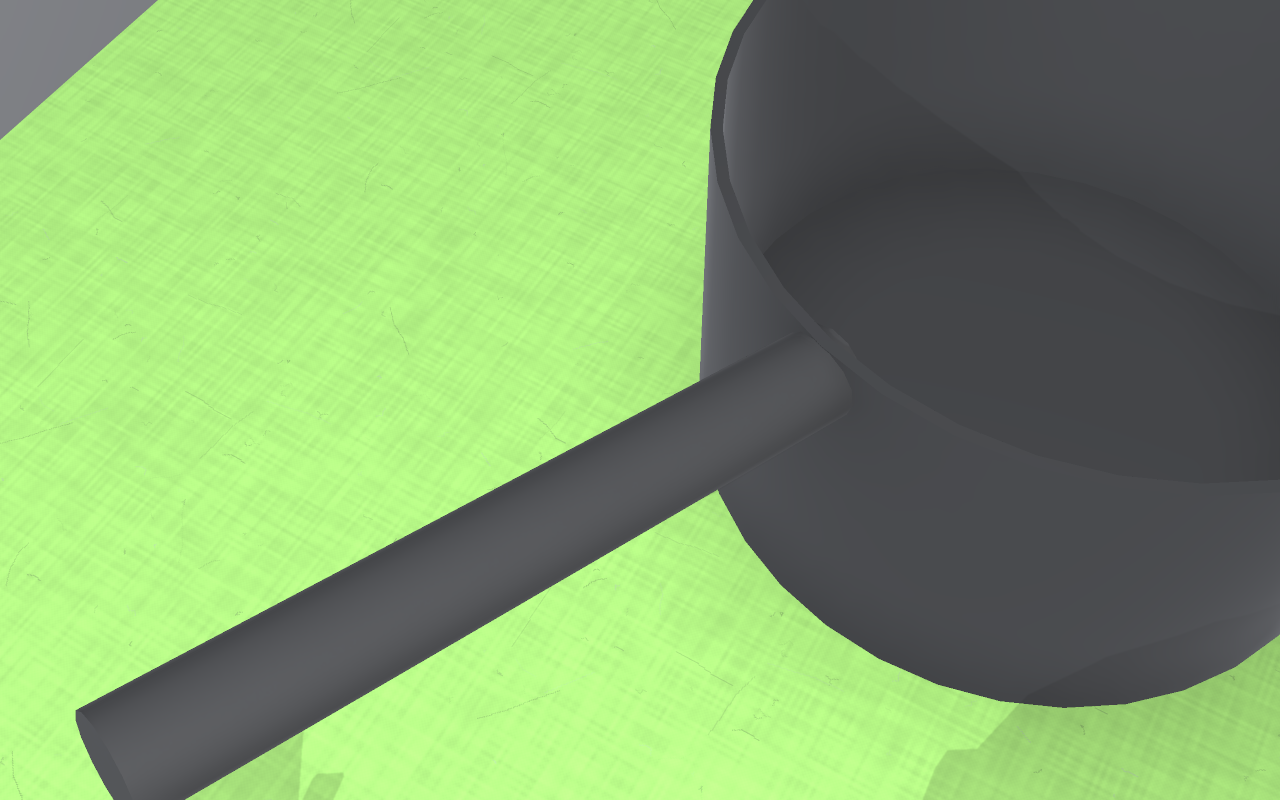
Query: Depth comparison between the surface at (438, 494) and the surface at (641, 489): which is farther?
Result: surface at (438, 494)
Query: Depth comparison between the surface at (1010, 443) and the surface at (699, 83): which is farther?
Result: surface at (699, 83)
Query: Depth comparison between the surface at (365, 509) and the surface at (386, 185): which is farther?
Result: surface at (386, 185)
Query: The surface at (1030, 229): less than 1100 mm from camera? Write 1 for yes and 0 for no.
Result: 1
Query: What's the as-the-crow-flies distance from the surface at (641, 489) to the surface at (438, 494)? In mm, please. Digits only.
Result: 153
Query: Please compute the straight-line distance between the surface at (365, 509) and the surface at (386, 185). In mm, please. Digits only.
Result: 125
